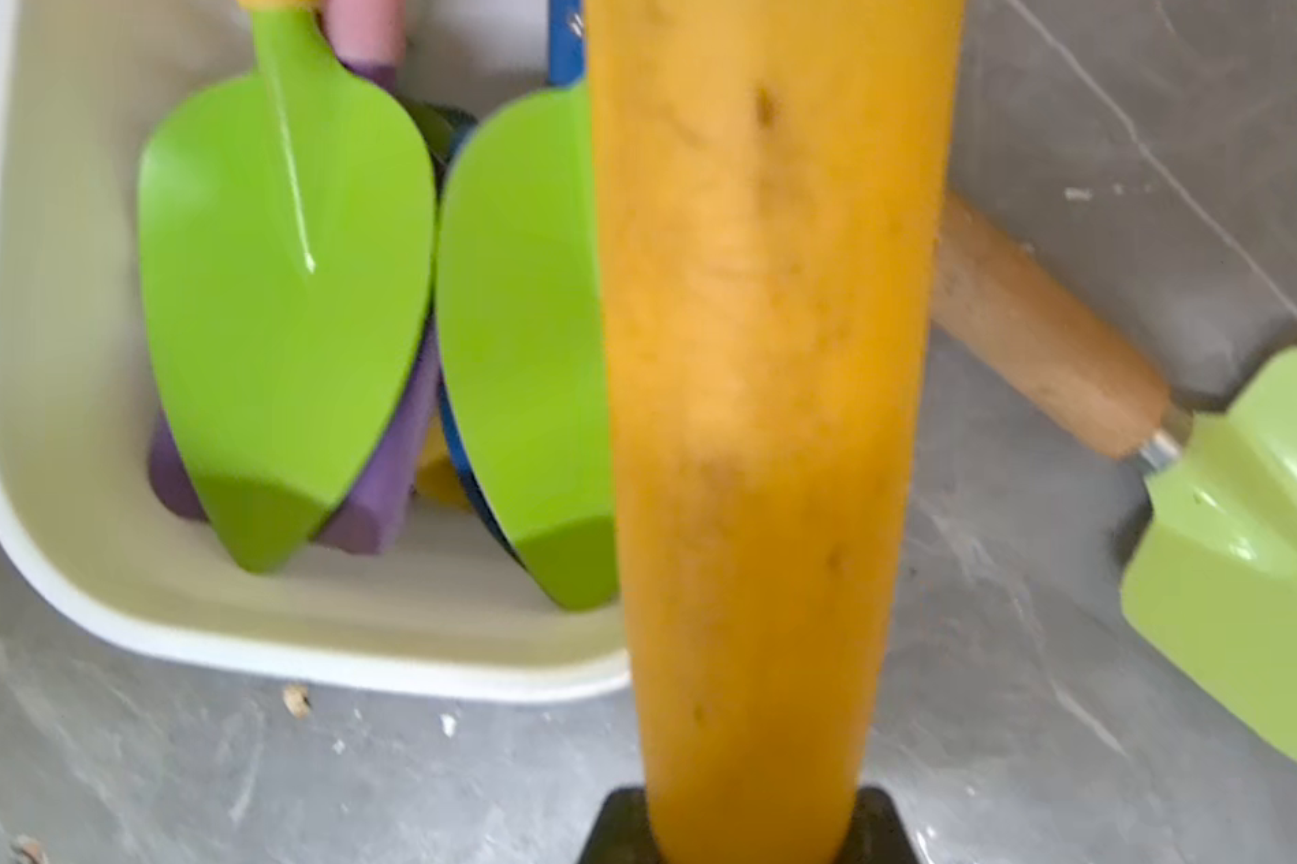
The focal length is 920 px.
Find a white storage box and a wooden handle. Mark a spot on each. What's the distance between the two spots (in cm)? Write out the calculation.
White storage box: at (114, 19), depth ≈ 20.3 cm
Wooden handle: at (1006, 311), depth ≈ 19.5 cm
Offset across the image ≈ 20.3 cm
Depth offset = 20.3 − 19.5 = 0.8 cm
Distance = √(offset across the image² + depth offset²) = √(20.3² + 0.8²) = 20.3 cm
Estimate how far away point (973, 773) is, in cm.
22.1
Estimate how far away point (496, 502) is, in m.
0.192
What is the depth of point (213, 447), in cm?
20.7
